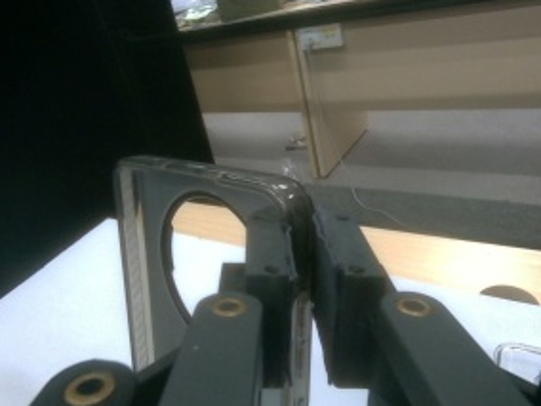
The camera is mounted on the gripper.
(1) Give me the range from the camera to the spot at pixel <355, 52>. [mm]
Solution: 1617 millimeters or so.
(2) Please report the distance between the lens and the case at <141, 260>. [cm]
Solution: Looks like 17 centimeters.
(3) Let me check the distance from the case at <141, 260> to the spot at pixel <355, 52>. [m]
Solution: Approximately 1.61 meters.
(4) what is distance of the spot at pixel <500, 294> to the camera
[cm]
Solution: Looks like 38 centimeters.
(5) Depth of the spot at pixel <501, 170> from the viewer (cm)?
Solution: Its depth is about 175 centimeters.
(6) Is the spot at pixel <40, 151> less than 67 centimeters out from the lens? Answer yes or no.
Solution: No
